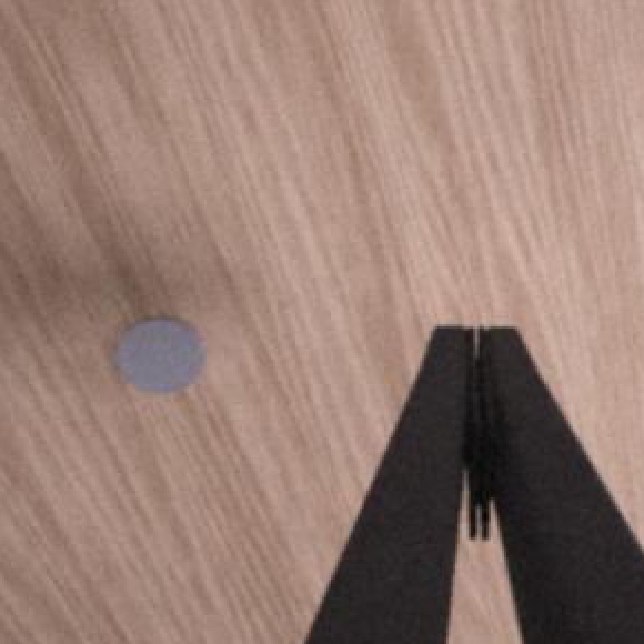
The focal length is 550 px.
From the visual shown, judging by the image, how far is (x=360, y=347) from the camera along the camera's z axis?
16.8 cm

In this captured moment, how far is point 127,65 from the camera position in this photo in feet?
0.461

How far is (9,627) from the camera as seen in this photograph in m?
0.196

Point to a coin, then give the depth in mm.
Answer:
(161, 356), 165 mm

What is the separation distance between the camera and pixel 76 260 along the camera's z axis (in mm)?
158

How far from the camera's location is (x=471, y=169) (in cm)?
15.0

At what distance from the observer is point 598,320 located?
0.167m

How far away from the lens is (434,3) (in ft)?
0.440

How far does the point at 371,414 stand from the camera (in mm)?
176
